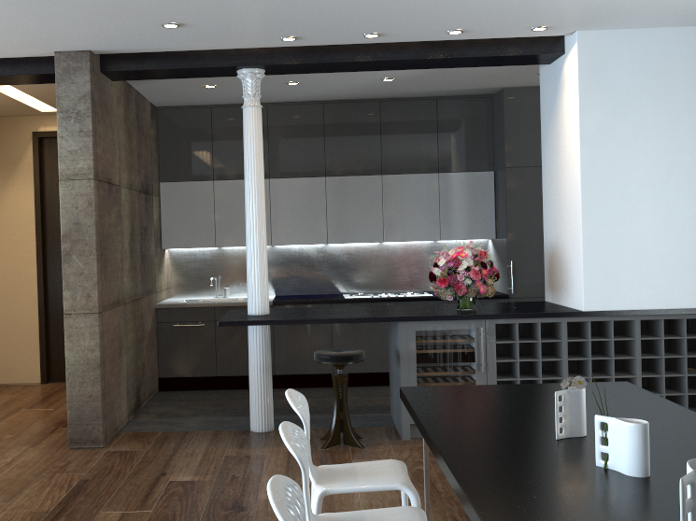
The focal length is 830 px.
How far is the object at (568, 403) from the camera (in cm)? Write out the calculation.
Edge pixels: (570, 375), (570, 438)
Real size ≈ 24.6 cm
Size in pixels = 438 − 375 = 63 px
Depth = focal length × real size ÷ size in pixels = 830 × 24.6 ÷ 63 = 324.1 cm
